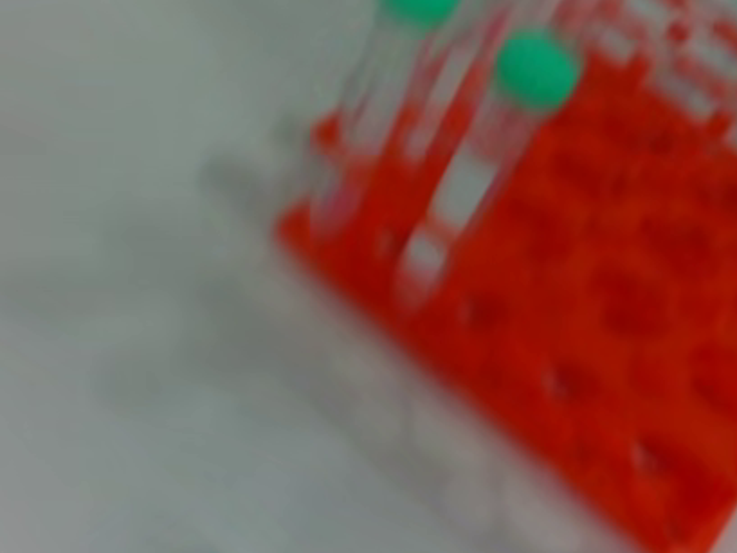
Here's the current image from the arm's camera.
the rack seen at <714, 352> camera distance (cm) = 32.3
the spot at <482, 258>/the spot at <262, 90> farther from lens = spot at <262, 90>
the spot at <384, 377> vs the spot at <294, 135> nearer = spot at <384, 377>
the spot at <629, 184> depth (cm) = 35.5
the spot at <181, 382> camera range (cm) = 31.8
